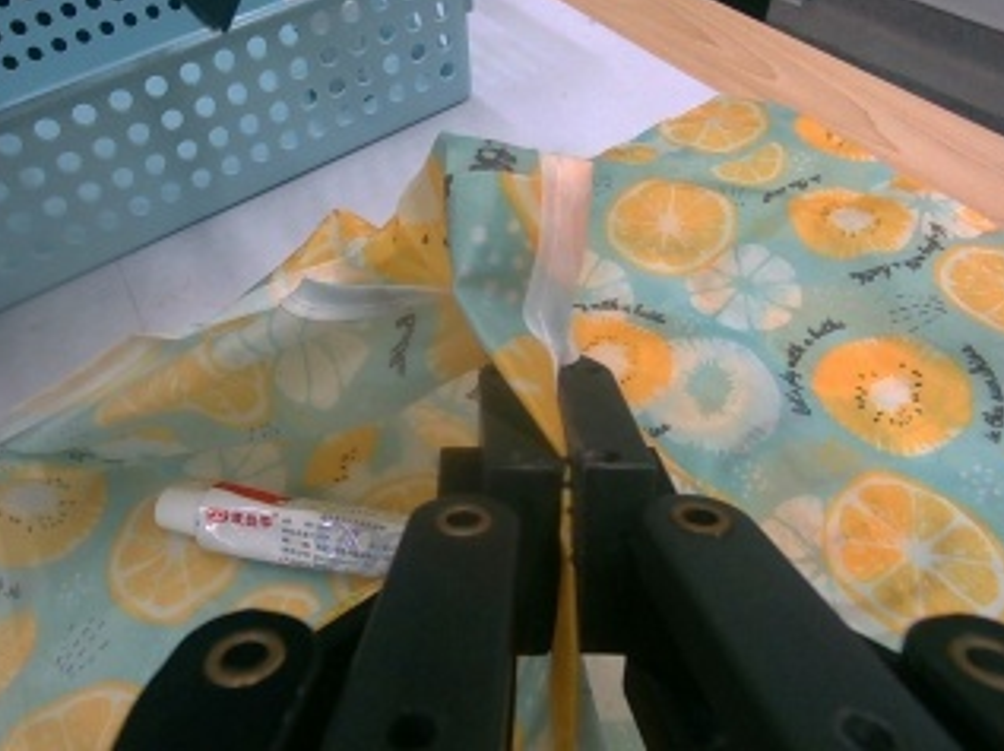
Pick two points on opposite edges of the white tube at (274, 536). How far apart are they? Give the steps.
Real size ≈ 2.0 cm
Endpoints: (270, 563), (282, 498)
Apparent size = √((282 - 270)² + (563 - 498)²) = 66 px
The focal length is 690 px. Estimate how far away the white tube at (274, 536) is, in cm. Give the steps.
Distance from the camera = focal length · real size / apparent size = 690 · 2.0 / 66 = 20.9 cm
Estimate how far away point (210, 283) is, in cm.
30.6
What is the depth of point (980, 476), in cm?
21.0
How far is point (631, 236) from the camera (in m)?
0.288
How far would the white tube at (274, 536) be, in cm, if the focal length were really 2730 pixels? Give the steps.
Distance from the camera = focal length · real size / apparent size = 2730 · 2.0 / 66 = 82.7 cm
